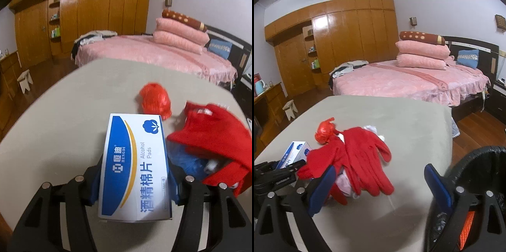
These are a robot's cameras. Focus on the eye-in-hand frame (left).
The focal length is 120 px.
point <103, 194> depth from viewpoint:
7.6 cm
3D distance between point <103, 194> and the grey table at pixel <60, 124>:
16.1 cm
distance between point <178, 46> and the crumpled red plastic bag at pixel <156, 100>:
128.5 cm
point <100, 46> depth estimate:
80.9 cm
